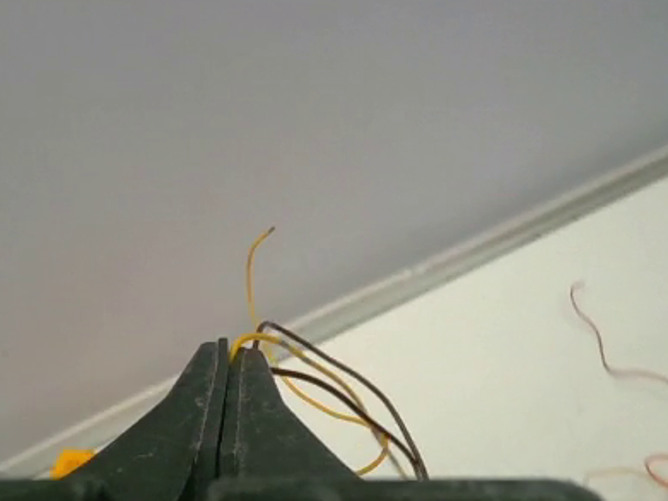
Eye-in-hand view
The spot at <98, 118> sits 509 mm from the camera.
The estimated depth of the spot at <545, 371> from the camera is 642 mm.
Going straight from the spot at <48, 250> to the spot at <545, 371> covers 466 mm.
